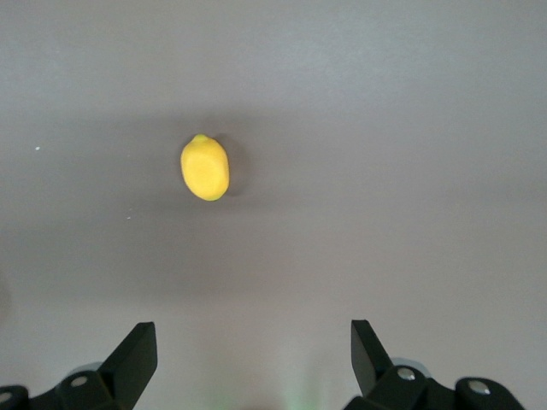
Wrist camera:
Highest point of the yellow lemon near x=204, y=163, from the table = 5cm
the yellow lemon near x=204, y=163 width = 6cm
